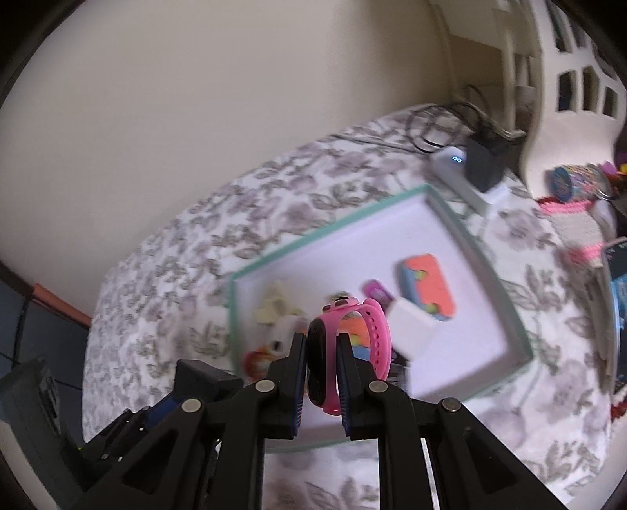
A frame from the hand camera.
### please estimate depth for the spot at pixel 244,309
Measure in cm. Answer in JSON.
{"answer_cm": 32}

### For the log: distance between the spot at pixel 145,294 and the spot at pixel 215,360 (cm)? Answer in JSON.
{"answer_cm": 32}

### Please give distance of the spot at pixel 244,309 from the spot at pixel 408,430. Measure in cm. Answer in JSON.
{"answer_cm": 29}

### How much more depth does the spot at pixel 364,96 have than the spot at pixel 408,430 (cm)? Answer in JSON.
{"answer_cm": 35}

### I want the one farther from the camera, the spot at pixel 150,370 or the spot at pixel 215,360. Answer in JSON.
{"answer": "spot at pixel 150,370"}

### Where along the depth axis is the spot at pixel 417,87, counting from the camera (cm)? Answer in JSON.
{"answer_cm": 38}

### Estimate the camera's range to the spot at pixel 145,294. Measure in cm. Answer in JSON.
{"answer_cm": 47}

